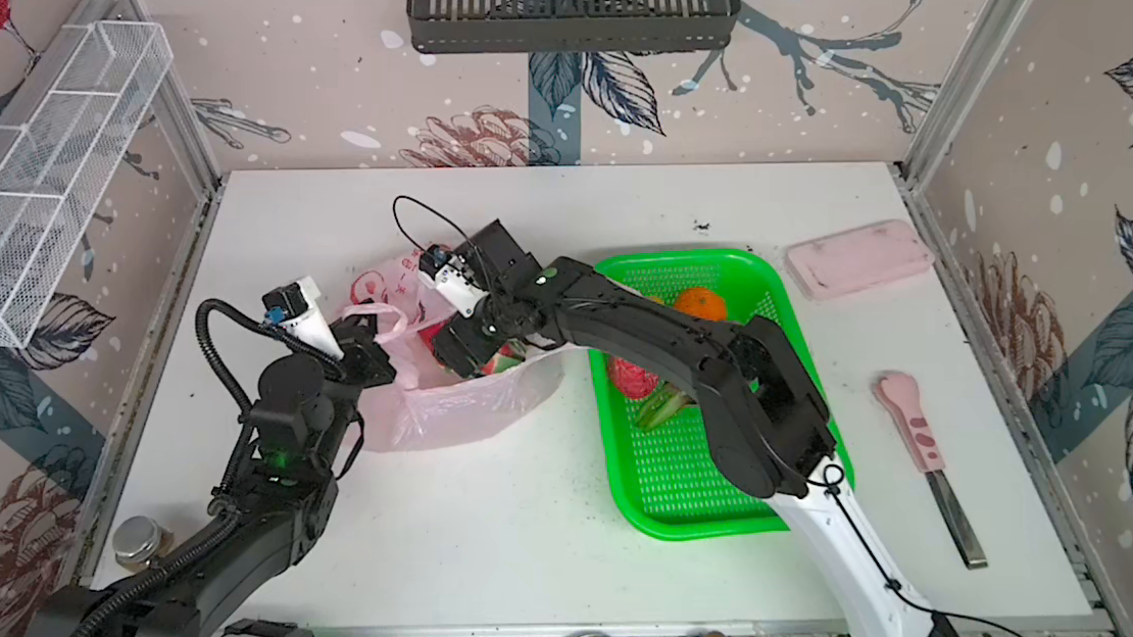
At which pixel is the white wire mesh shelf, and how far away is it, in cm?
(6, 266), 72.7 cm
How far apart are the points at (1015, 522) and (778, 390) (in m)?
0.478
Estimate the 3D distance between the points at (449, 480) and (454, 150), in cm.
58.0
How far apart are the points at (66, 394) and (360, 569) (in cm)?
42.7
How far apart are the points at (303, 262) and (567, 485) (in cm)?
53.3
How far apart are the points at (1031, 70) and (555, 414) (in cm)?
78.9
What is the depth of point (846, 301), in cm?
108.7
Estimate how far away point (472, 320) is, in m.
0.899
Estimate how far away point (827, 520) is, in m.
0.621
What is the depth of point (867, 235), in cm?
113.3
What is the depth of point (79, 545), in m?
0.906
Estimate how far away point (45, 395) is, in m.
0.880
